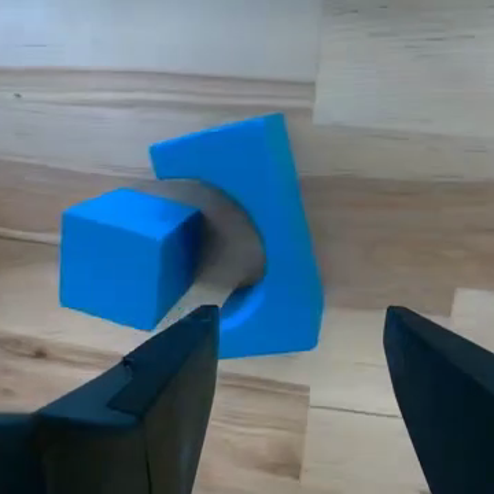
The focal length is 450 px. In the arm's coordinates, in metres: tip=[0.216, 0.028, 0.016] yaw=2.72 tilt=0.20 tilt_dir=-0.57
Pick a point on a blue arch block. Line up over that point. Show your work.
Blue arch block: at (273, 235)
Spot straight below the gripper: (313, 315)
Error right in the image ≈ -0.011 m
Error up in the image ≈ 0.021 m
Image right, in the arm's axes = (cos(yaw), sin(yaw)) = (cos(2.72), sin(2.72)) = (-0.912, 0.409)
Image up, in the arm's axes = (-sin(yaw), cos(yaw)) = (-0.409, -0.912)
Move = error right · image right + error up · image up = -0.011 · (-0.912, 0.409) + 0.021 · (-0.409, -0.912) = (0.001, -0.024) m
Goal = tip + move = (0.216, 0.028) + (0.001, -0.024) = (0.217, 0.004) m
Length of the move = √(0.001² + (-0.024)²) = 0.024 m
Lined up already (within 0.02 m)? 0.024 ≥ 0.02, so no
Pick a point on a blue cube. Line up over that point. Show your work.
Blue cube: at (131, 257)
Spot straight below the gripper: (313, 315)
Error right in the image ≈ -0.050 m
Error up in the image ≈ 0.014 m
Image right, in the arm's axes = (cos(yaw), sin(yaw)) = (cos(2.72), sin(2.72)) = (-0.912, 0.409)
Image up, in the arm's axes = (-sin(yaw), cos(yaw)) = (-0.409, -0.912)
Move = error right · image right + error up · image up = -0.050 · (-0.912, 0.409) + 0.014 · (-0.409, -0.912) = (0.040, -0.033) m
Goal = tip + move = (0.216, 0.028) + (0.040, -0.033) = (0.256, -0.005) m
Length of the move = √(0.040² + (-0.033)²) = 0.052 m
Lined up already (within 0.02 m)? 0.052 ≥ 0.02, so no
